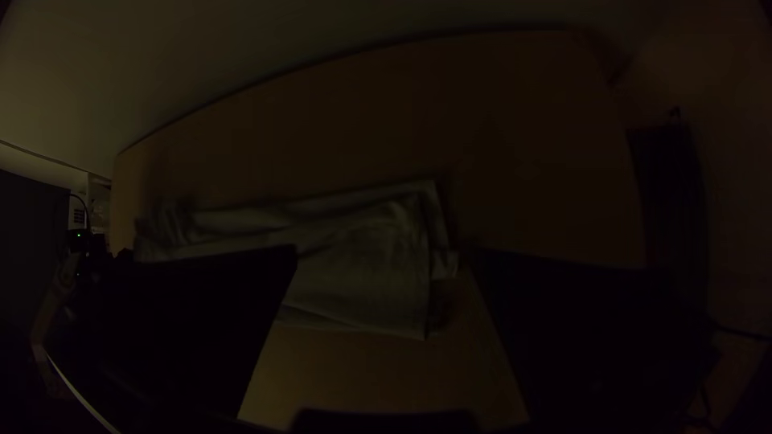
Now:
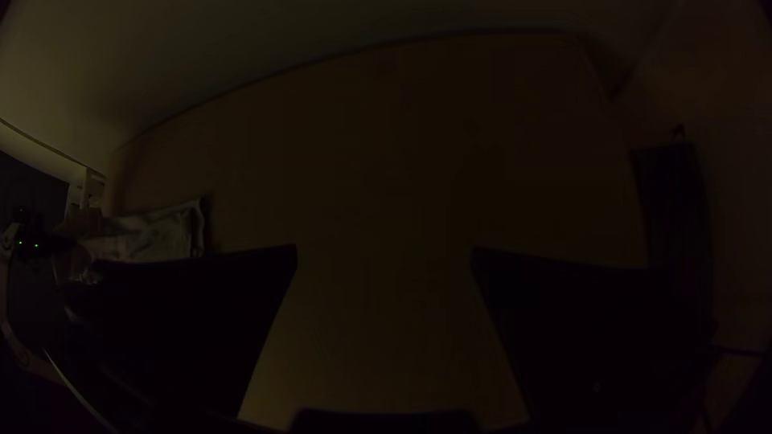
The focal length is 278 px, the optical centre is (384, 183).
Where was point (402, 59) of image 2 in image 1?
[421, 56]
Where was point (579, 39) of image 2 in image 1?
[586, 36]
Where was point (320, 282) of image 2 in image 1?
[357, 274]
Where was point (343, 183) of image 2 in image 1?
[374, 181]
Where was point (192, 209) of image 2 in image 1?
[216, 211]
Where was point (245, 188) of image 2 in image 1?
[272, 188]
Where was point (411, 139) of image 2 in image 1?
[436, 137]
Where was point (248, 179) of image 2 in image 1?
[274, 179]
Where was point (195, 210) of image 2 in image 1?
[219, 212]
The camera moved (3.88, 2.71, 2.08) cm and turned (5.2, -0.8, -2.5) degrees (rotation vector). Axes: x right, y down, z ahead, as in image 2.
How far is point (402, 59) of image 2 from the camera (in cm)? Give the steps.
Same point in image 1: (421, 56)
Lens distortion: too large to triangulate
Estimated depth ≈ 35.0 cm
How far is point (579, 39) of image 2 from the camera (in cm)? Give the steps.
Same point in image 1: (586, 36)
Lens distortion: too large to triangulate
Estimated depth ≈ 29.9 cm
